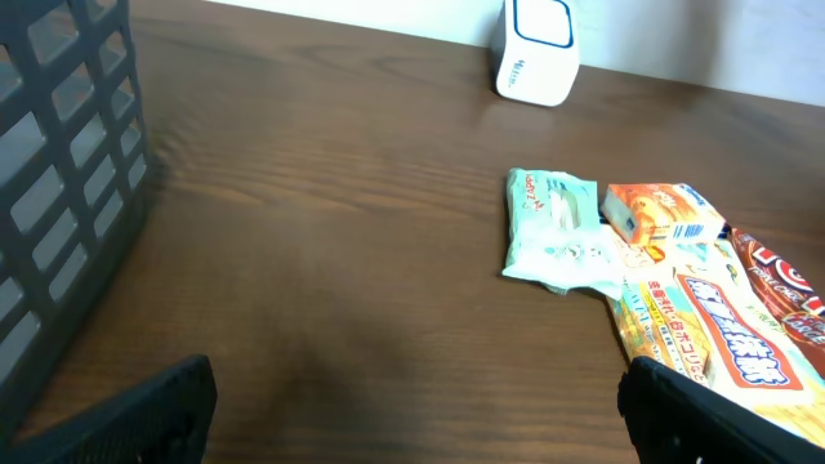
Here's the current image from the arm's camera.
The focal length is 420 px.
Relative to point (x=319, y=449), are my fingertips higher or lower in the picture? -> higher
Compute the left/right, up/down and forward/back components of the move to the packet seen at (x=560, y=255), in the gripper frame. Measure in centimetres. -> right 10.2 cm, then down 7.1 cm, then forward 18.5 cm
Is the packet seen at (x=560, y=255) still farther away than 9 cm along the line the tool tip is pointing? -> yes
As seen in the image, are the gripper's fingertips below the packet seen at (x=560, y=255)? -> yes
